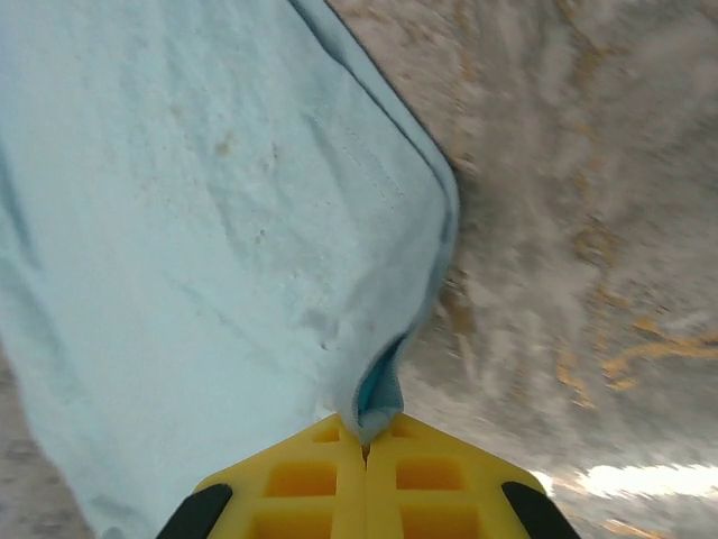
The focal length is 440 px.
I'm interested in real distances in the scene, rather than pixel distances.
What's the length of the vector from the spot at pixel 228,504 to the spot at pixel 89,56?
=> roughly 28.0 cm
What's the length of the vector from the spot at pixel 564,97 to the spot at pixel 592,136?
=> roughly 1.2 cm
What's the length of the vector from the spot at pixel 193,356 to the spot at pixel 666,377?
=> roughly 23.3 cm
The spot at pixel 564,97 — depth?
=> Maybe 11.1 cm.
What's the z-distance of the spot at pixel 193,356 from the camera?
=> Roughly 26.0 cm.
